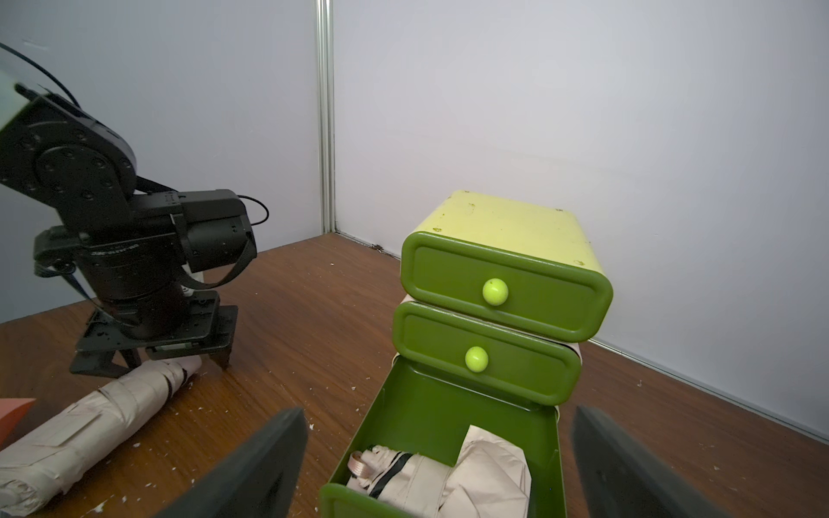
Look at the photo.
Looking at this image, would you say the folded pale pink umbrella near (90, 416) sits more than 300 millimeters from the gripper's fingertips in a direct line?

yes

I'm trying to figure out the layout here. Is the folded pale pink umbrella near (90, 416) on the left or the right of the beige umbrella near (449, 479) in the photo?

left

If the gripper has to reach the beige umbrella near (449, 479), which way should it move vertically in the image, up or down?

down

